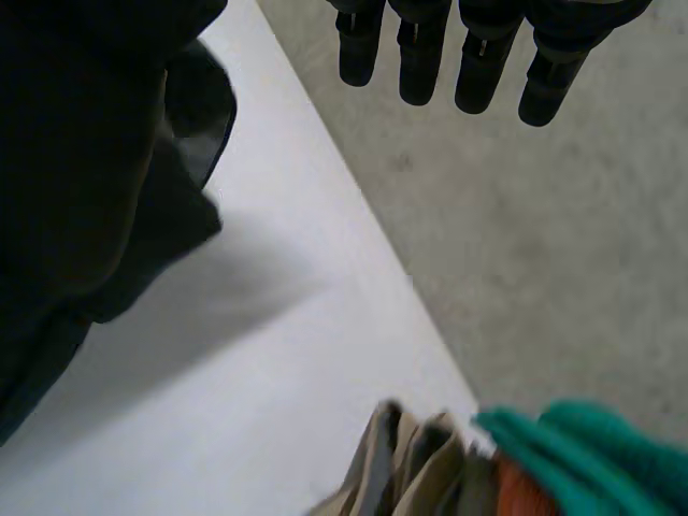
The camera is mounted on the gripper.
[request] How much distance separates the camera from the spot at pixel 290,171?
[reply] Estimated at 16.9 in.
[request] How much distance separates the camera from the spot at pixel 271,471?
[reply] Estimated at 8.8 in.
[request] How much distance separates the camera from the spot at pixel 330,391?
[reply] Estimated at 12.0 in.
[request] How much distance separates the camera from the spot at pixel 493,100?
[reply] Estimated at 20.9 in.
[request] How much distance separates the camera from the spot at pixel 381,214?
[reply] Estimated at 24.0 in.
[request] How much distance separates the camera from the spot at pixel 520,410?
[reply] Estimated at 22.9 in.
